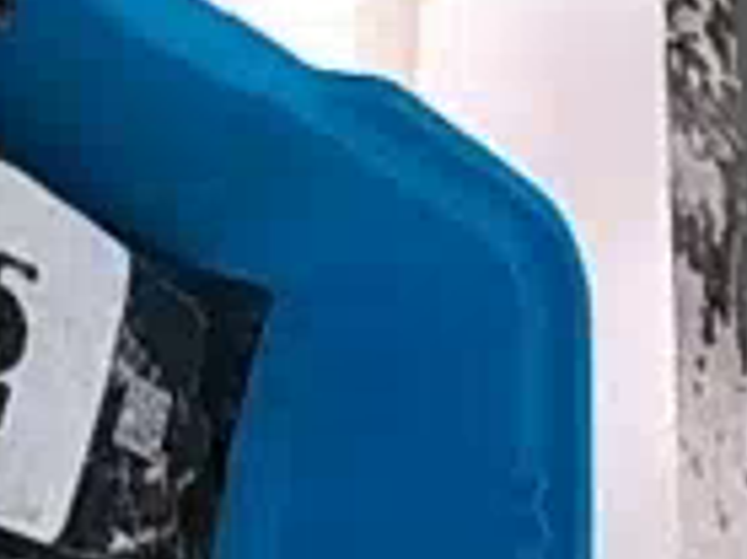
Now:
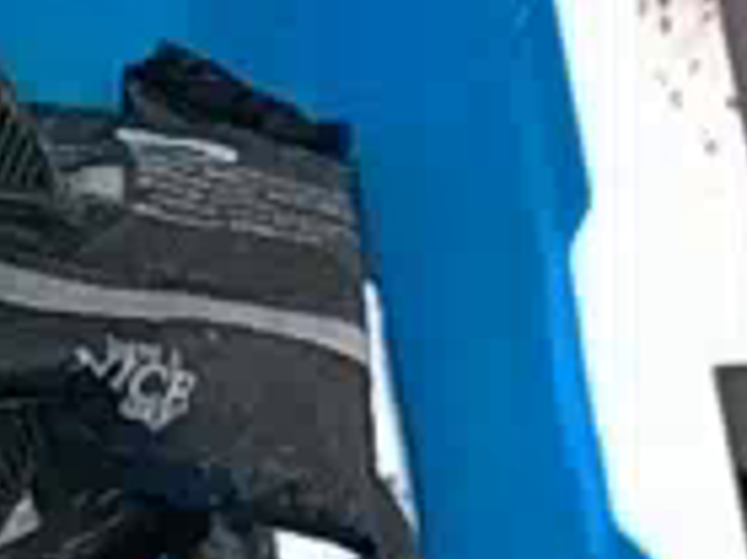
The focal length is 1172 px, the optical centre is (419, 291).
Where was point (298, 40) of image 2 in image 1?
[284, 443]
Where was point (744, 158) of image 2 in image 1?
out of view
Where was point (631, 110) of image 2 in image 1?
[653, 553]
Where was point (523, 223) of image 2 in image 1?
out of view
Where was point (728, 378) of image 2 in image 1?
out of view
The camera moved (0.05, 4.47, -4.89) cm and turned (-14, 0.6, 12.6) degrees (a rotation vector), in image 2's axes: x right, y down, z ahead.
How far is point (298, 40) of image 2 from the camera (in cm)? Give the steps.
Match in image 1: (284, 443)
Lens distortion: small
With the camera's turn undone = (284, 443) rotated by (14, -0.6, -12.6) degrees = (277, 185)
Disparity in y = 185 - 40 = 145 px
Pixels from centre = 185 - 291 = -106 px
Depth = (focal length × move down - pixels from centre × move ahead) / disparity = (1172 × 4.47 - (-106) × (-4.89)) / 145 = (5238.84 - 518.34) / 145 = 4720.5 / 145 = 32.6 cm
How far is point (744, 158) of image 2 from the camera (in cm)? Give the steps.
Match in image 1: out of view, so can't triangulate
Depth ≈ 220.3 cm
